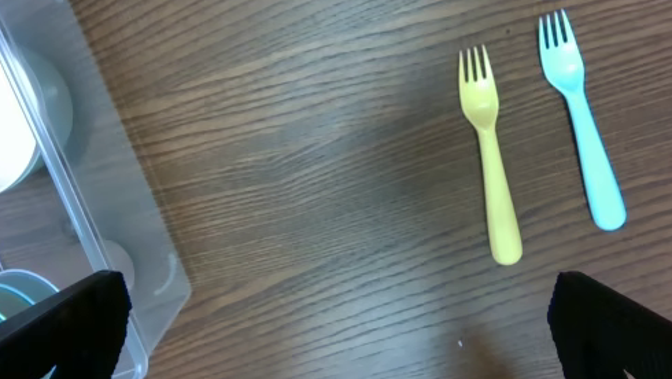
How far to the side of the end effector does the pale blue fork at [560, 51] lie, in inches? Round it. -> right: 6 in
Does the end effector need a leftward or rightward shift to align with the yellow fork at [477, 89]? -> right
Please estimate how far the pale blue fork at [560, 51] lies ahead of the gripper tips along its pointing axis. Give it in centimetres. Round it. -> approximately 22 cm
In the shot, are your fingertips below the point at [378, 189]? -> yes
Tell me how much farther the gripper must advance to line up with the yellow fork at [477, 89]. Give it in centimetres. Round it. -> approximately 22 cm
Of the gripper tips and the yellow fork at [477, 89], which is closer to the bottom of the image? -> the gripper tips
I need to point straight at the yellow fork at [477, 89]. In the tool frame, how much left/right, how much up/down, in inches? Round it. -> right: 4 in / down: 1 in
